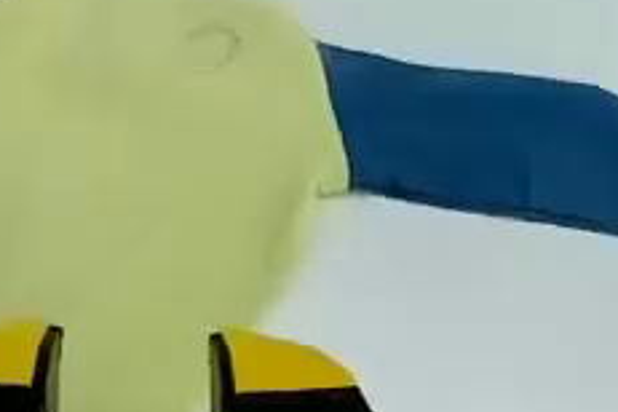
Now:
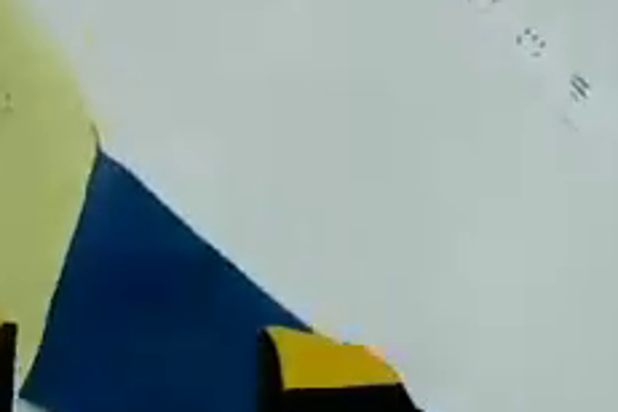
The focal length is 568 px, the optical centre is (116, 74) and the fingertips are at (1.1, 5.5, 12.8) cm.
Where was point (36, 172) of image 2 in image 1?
[283, 66]
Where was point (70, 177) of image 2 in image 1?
[308, 56]
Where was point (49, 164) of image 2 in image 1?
[292, 57]
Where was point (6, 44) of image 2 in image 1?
[206, 5]
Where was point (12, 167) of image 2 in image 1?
[260, 70]
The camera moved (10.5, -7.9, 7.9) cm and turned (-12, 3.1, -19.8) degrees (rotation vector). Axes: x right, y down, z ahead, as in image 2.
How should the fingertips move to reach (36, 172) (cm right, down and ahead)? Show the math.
In image 1: (283, 66)
Lens distortion: small
Corrected for the turn = (283, 66) rotated by (12, -3.1, 19.8) degrees = (266, 1)
Disparity in x = 266 − 36 = 230 px
Pixels from centre = 266 − 116 = 150 px
Depth = (focal length × move right − pixels from centre × move ahead) ÷ disparity = (568 × 10.5 − 150 × 7.9) ÷ 230 = (5964 − 1185) ÷ 230 = 4779 ÷ 230 = 20.8 cm
Right of the camera = (x − centre x) × depth ÷ focal length = (36 − 116) × 20.8 ÷ 568 = -2.9 cm
Down from the camera = (y − centre y) × depth ÷ focal length = (172 − 74) × 20.8 ÷ 568 = 3.6 cm
Offset = (right, down, depth) − fingertips = (-2.9, 3.6, 20.8) − (1.1, 5.5, 12.8) = (-4.0, -1.9, 8.0) cm
Is that point where the fingertips would close? no
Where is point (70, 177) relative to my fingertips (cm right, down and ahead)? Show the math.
In image 1: (308, 56)
Lens distortion: small
Corrected for the turn = (308, 56) rotated by (12, -3.1, 19.8) degrees = (293, 0)
Disparity in x = 293 − 70 = 223 px
Pixels from centre = 293 − 116 = 177 px
Depth = (focal length × move right − pixels from centre × move ahead) ÷ disparity = (568 × 10.5 − 177 × 7.9) ÷ 223 = (5964 − 1398.3) ÷ 223 = 4565.7 ÷ 223 = 20.5 cm
Right of the camera = (x − centre x) × depth ÷ focal length = (70 − 116) × 20.5 ÷ 568 = -1.7 cm
Down from the camera = (y − centre y) × depth ÷ focal length = (177 − 74) × 20.5 ÷ 568 = 3.7 cm
Offset = (right, down, depth) − fingertips = (-1.7, 3.7, 20.5) − (1.1, 5.5, 12.8) = (-2.8, -1.8, 7.7) cm
Is that point where the fingertips would close? no
